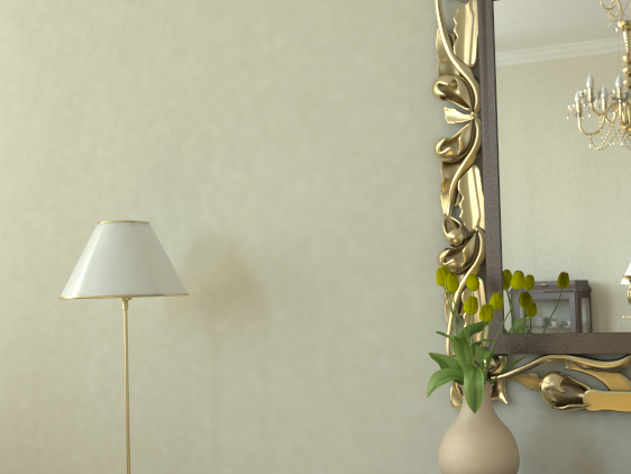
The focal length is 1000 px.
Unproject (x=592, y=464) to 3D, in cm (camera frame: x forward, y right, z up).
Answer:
(269, 76, -63)

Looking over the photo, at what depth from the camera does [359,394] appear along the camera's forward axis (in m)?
3.03

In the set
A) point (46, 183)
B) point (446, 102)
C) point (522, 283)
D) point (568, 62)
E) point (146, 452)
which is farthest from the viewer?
point (46, 183)

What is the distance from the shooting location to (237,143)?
3279 mm

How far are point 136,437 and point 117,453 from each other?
99 mm

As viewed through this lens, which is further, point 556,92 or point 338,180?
point 338,180

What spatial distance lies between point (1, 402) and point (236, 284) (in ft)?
3.59

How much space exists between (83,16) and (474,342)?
1.84m

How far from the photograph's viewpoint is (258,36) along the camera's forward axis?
3255 mm

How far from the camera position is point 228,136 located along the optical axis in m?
3.30

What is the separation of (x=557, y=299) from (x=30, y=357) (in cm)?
196

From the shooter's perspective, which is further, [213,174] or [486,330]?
[213,174]

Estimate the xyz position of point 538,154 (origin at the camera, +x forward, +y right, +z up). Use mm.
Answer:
(2741, 621, 230)

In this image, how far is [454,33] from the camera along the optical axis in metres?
2.93

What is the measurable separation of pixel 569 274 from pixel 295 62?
1120 millimetres

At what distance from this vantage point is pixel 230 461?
324 centimetres

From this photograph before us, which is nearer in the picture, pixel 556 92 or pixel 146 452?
pixel 556 92

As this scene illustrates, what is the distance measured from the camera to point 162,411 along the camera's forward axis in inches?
133

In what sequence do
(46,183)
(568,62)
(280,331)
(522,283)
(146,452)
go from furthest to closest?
(46,183)
(146,452)
(280,331)
(568,62)
(522,283)

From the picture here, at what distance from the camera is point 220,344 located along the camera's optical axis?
3279mm

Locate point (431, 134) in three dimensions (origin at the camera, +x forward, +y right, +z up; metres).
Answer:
(2.95, 0.35, 0.31)

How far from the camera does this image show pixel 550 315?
2.71 m

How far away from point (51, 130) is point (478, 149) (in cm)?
164
